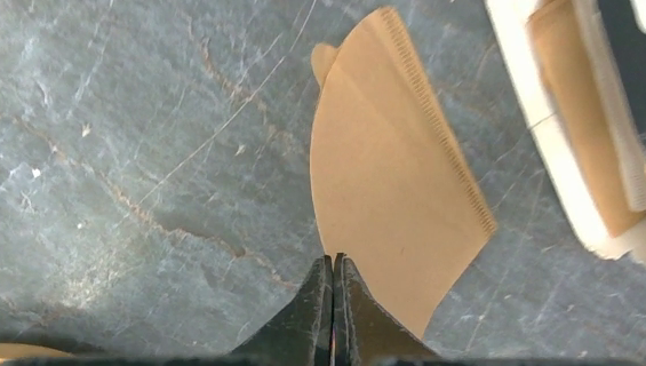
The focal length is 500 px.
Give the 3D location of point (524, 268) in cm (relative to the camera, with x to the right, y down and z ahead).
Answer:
(10.1, 4.3, 24.2)

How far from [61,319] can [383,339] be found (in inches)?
6.40

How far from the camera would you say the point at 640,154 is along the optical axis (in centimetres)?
17.9

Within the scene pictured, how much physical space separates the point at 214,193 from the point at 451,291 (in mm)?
121

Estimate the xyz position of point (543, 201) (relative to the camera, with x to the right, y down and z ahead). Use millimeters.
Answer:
(108, 9, 239)

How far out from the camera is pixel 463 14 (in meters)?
0.21

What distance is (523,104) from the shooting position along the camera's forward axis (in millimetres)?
227

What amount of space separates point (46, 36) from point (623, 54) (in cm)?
20.2

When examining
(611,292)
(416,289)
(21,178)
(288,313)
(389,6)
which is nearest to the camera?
(288,313)

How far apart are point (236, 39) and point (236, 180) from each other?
0.180ft

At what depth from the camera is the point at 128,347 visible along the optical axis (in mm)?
204

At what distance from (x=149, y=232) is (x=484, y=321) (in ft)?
0.54

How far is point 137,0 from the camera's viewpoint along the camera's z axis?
0.19 meters

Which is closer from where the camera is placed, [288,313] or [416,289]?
[288,313]

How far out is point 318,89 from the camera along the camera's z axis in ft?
0.68

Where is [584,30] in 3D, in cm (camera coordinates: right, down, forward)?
(10.8, -6.3, 20.2)

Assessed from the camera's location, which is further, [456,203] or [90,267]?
[456,203]

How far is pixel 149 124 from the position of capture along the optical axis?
0.634 feet

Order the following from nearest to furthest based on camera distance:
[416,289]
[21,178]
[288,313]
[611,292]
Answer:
[288,313]
[21,178]
[416,289]
[611,292]

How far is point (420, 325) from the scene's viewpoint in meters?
0.23

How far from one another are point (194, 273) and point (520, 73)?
6.64 inches

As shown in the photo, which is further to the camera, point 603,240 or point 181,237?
point 603,240

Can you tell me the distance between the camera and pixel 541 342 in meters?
0.25
